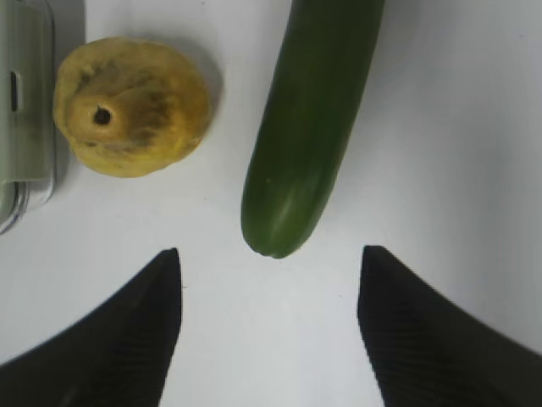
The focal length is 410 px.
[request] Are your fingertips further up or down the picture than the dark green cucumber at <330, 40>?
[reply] Down
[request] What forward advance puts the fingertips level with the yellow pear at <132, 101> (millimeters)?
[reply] Approximately 61 mm
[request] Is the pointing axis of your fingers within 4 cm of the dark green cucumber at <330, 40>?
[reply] No
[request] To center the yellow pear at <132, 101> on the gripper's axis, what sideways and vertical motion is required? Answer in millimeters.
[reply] Left by 51 mm, then up by 37 mm
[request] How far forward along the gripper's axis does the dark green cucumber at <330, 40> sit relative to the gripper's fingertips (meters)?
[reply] Approximately 0.091 m
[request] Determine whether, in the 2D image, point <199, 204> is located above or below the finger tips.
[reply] Above
